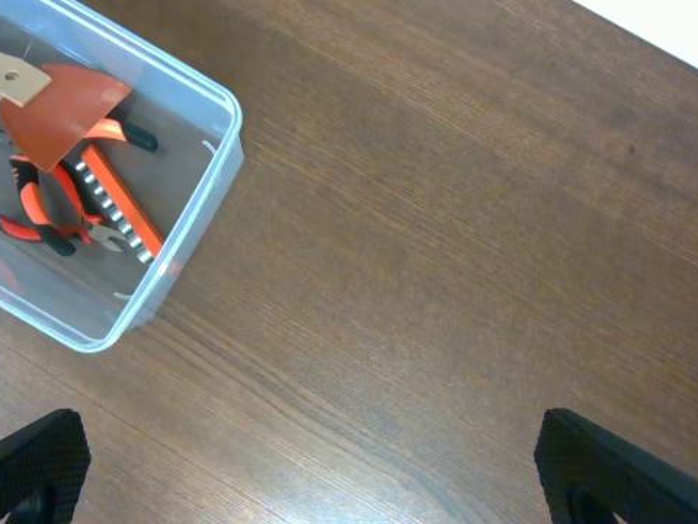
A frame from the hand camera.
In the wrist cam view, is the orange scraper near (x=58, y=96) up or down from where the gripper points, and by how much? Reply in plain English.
Around 3.5 cm up, I think.

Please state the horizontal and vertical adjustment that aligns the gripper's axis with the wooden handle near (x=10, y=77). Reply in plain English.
About 23.7 cm to the left and 4.9 cm up.

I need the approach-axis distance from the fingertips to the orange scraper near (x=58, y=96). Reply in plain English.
It's 31.7 cm.

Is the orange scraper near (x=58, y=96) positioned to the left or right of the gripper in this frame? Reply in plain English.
Left for the orange scraper near (x=58, y=96).

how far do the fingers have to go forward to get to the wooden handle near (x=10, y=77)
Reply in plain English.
32.5 cm or so.

